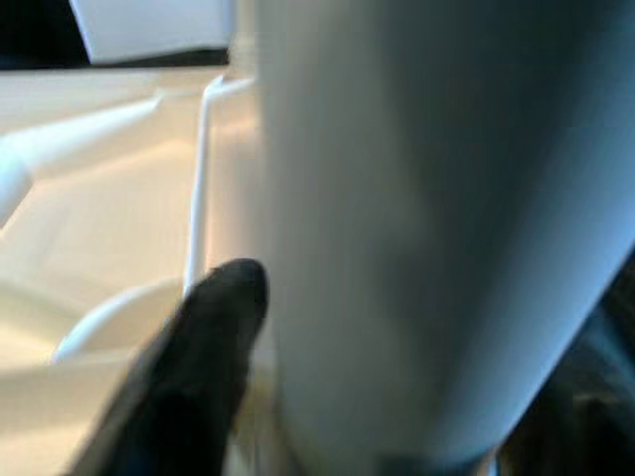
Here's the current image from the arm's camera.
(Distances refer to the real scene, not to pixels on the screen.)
dist pixel column 358, row 49 to pixel column 509, row 195: 24 millimeters
dist pixel column 421, row 41 to pixel column 226, row 439: 60 millimeters
dist pixel column 287, row 439 to pixel column 410, row 85: 67 millimeters
farther item, pixel column 509, row 195 vs pixel column 287, row 439: pixel column 287, row 439
nearer to lens (pixel column 294, row 432 / pixel column 410, row 85): pixel column 410, row 85
pixel column 358, row 49 distance from viewpoint: 42 millimeters
nearer item, pixel column 226, row 439 vs pixel column 421, row 41: pixel column 421, row 41
